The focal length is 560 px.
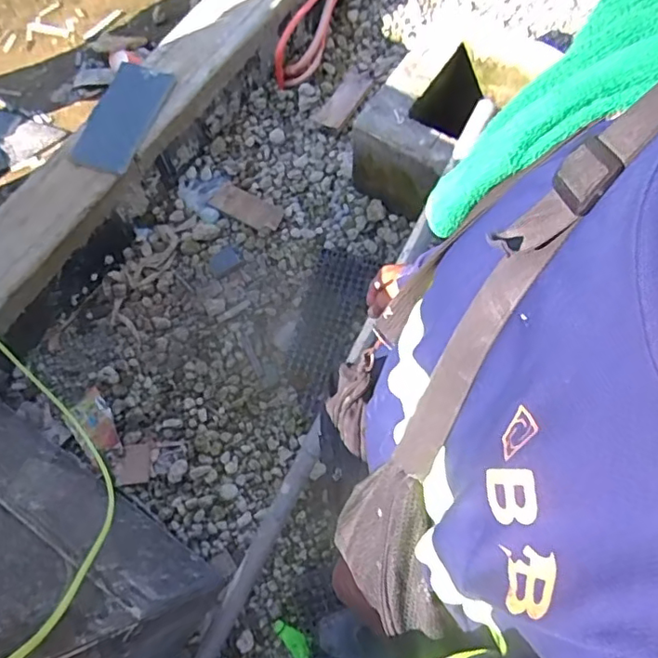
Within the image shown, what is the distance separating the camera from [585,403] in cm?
22.7

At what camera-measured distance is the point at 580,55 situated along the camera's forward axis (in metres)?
0.289

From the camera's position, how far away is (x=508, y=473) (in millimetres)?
255

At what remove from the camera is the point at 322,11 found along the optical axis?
184.4 cm

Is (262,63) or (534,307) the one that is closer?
(534,307)

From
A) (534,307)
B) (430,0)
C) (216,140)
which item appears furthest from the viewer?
(430,0)

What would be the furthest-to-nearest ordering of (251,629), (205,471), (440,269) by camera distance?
(205,471), (251,629), (440,269)

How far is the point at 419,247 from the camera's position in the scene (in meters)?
1.318

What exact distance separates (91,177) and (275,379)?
723mm

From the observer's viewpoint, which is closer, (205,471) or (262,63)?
(205,471)

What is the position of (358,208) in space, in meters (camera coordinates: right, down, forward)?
(0.088, -0.363, 1.677)

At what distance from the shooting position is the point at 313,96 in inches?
72.68

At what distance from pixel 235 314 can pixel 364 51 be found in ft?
3.470

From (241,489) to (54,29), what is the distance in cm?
169.3

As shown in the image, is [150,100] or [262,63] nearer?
[150,100]

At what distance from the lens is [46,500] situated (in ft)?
4.287

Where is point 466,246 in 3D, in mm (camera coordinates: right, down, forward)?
(83, -50, 337)

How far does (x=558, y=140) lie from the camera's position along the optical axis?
28.4 centimetres

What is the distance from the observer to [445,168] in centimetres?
138.5

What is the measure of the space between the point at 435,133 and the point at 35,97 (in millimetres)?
1332

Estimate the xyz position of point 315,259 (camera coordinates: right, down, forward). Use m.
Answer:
(-0.040, -0.203, 1.633)

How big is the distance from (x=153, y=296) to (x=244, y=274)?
0.269m

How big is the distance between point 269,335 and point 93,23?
1326 millimetres
